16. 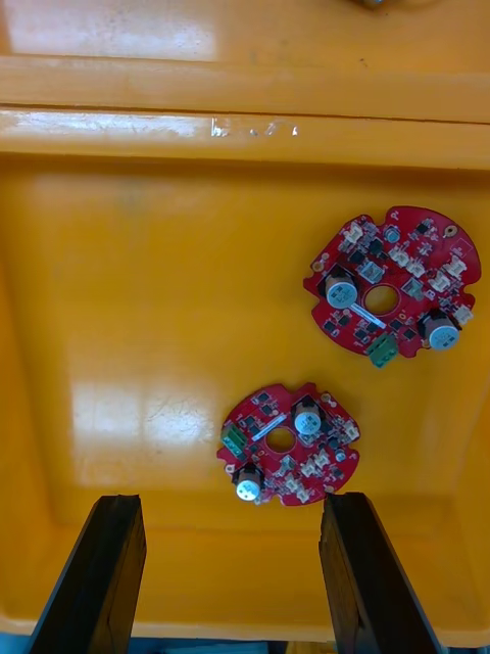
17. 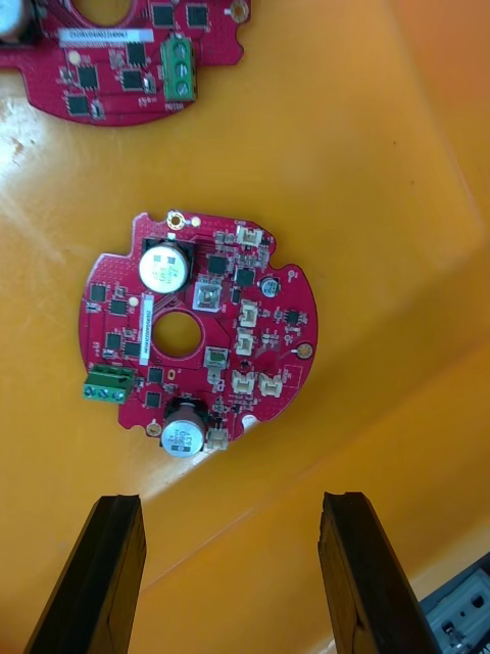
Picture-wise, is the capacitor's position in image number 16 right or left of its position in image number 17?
Right.
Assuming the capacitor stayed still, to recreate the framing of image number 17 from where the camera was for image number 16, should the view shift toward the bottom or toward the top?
Toward the top.
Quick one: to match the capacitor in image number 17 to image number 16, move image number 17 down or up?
Up.
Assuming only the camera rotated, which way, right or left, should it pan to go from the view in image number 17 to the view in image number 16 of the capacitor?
Left.
